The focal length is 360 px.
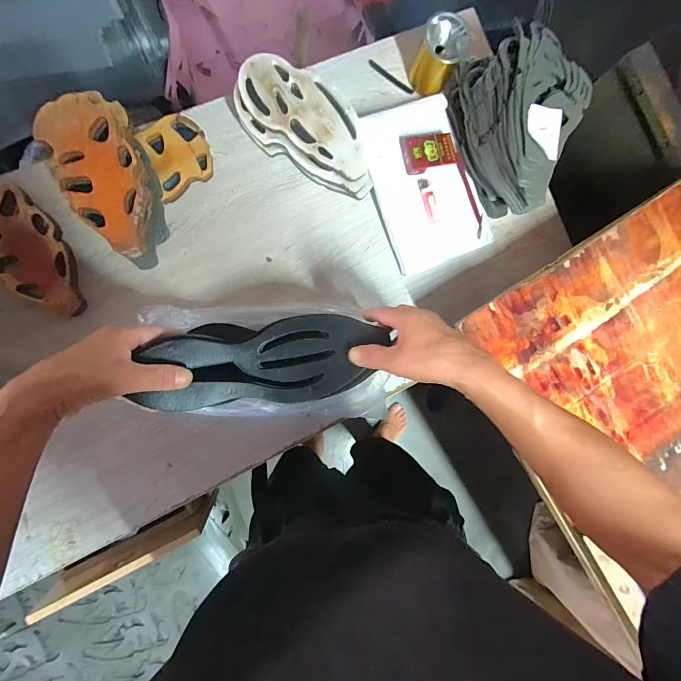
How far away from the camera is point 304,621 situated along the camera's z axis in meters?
0.300

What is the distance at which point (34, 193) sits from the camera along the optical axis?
553 millimetres

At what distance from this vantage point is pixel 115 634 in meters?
1.064

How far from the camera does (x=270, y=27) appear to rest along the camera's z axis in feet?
3.854

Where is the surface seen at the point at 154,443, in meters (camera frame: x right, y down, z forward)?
(-0.301, 0.167, 0.586)

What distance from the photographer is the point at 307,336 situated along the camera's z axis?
442 mm

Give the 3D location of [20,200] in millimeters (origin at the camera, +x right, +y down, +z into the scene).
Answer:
(-473, -206, 540)

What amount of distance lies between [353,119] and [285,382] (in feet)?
1.401

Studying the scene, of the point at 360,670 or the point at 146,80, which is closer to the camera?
the point at 360,670

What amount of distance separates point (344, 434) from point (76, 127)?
1.155m

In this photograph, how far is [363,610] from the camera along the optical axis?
300mm

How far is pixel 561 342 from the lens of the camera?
1.784 feet

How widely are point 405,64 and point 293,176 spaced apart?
29.7 cm

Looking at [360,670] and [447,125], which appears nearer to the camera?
[360,670]

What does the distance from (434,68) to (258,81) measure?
0.297 metres

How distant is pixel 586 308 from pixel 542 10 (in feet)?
4.542

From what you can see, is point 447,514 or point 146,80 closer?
point 447,514

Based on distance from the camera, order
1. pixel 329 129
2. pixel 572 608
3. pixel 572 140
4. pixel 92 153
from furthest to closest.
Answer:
pixel 572 608
pixel 572 140
pixel 329 129
pixel 92 153

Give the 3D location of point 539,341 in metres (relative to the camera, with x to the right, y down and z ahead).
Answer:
(0.300, 0.001, 0.539)

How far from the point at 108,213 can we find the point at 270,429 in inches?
15.44

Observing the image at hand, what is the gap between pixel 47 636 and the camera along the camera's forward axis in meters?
1.024

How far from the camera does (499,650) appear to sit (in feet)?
0.773

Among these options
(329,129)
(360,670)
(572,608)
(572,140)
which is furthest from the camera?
(572,608)
